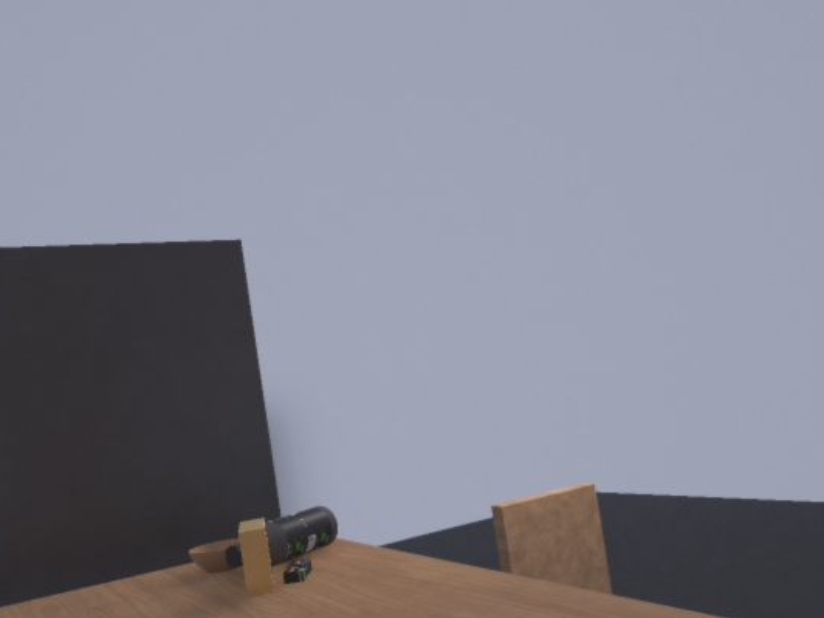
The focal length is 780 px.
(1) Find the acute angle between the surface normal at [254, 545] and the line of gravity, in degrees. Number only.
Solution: 90
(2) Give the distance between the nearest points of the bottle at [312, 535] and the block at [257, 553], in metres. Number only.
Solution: 0.011
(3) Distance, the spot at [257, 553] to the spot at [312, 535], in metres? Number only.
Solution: 0.214
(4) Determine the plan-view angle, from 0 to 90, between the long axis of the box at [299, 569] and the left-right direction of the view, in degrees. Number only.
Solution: 89
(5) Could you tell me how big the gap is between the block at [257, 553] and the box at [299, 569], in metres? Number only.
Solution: 0.013
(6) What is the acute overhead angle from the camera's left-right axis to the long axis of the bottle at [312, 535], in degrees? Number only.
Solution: 58
